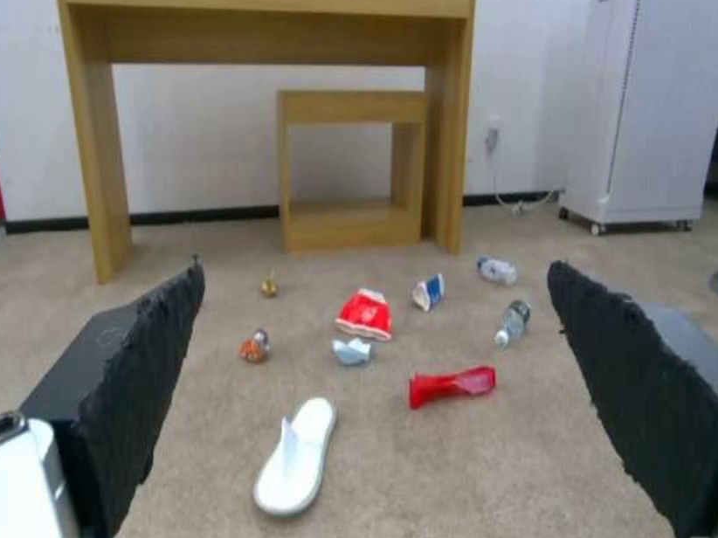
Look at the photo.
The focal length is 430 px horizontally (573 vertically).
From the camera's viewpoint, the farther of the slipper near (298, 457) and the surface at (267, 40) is the surface at (267, 40).
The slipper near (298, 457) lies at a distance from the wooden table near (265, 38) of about 137 centimetres.
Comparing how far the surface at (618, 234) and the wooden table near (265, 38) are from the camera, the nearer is the wooden table near (265, 38).
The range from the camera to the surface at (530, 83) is 230 centimetres.
